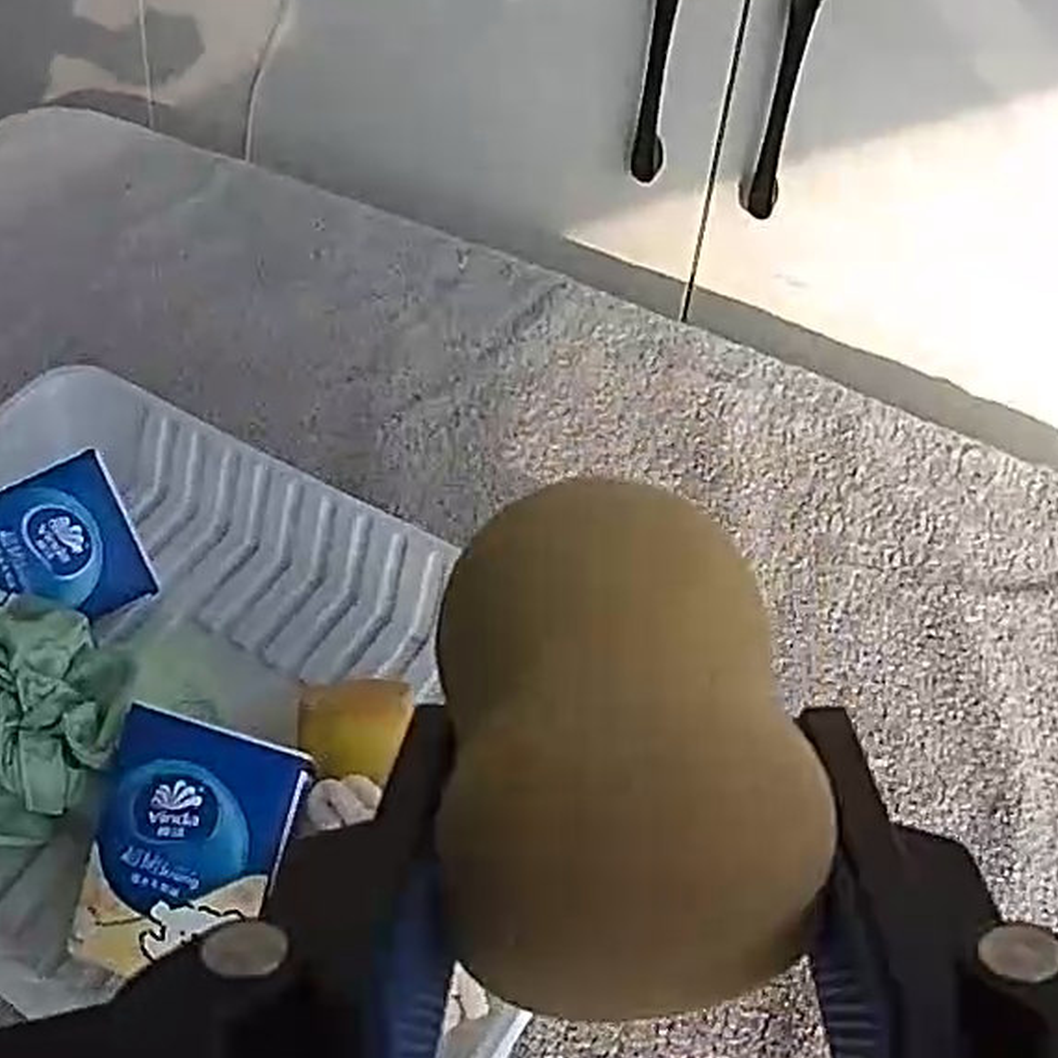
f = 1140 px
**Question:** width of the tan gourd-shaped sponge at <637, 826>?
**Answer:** The span of the tan gourd-shaped sponge at <637, 826> from edge to edge is 1.2 inches.

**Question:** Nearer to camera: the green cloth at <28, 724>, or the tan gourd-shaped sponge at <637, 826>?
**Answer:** Measured from the camera, the closer of the green cloth at <28, 724> and the tan gourd-shaped sponge at <637, 826> is the tan gourd-shaped sponge.

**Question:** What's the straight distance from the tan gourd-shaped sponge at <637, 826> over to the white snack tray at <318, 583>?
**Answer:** The 3D distance between the tan gourd-shaped sponge at <637, 826> and the white snack tray at <318, 583> comes to 12.5 inches.

